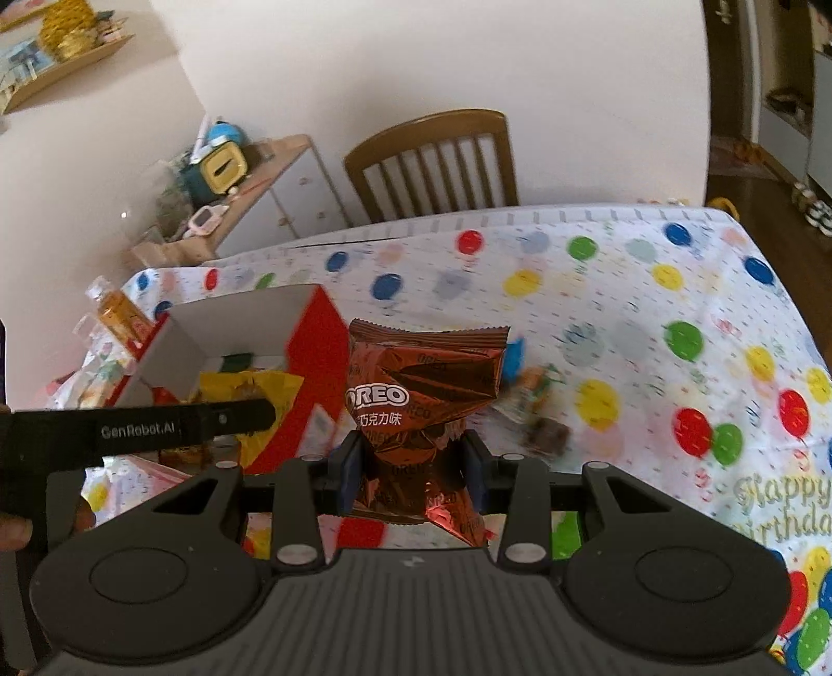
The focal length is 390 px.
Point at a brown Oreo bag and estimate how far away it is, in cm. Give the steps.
Pixel: (414, 386)
Opposite edges: (418, 523), (428, 332)
Span in the image = √((428 − 418)² + (523 − 332)²) = 191 px
Real span ≈ 6.5 cm
Distance = focal length × real span ÷ span in the image = 390 × 6.5 ÷ 191 = 13.3 cm
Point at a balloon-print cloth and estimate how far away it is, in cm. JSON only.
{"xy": [694, 378], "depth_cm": 29.0}
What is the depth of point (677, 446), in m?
0.258
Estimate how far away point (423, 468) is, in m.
0.122
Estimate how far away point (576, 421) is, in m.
0.309
